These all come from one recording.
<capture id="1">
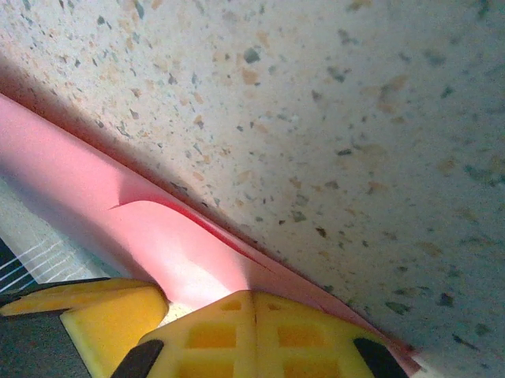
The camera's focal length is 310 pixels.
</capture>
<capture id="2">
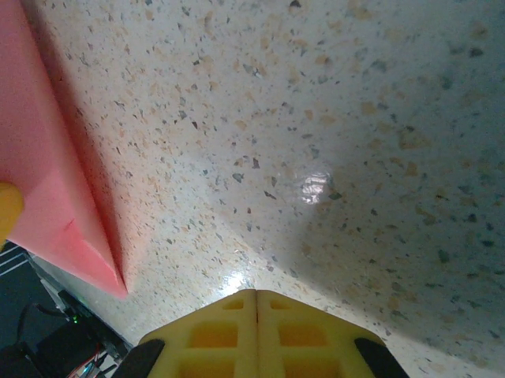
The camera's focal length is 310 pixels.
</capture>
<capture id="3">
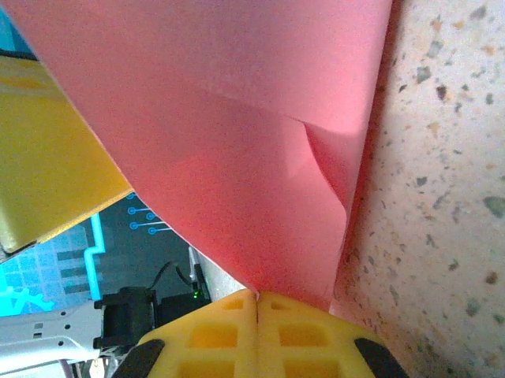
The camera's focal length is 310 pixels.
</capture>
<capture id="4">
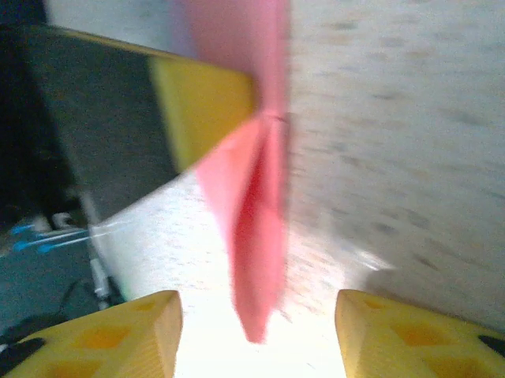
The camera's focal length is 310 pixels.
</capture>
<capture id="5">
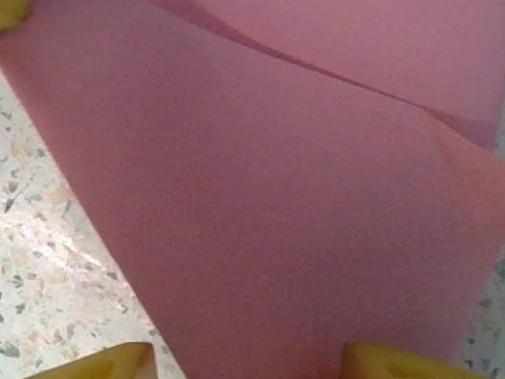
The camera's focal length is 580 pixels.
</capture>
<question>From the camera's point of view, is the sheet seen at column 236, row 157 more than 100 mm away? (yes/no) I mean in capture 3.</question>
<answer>no</answer>
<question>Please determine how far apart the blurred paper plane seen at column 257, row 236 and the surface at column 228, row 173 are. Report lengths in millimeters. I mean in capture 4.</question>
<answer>It comes to 32 mm.</answer>
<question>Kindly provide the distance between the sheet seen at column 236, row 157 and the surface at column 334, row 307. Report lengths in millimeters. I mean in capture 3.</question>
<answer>It's about 58 mm.</answer>
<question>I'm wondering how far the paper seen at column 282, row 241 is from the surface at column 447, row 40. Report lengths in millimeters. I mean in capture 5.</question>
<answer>That's roughly 45 mm.</answer>
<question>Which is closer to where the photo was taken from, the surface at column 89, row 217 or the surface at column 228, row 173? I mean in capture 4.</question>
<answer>The surface at column 89, row 217 is closest.</answer>
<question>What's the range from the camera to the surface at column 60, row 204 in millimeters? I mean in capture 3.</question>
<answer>Depth: 64 mm.</answer>
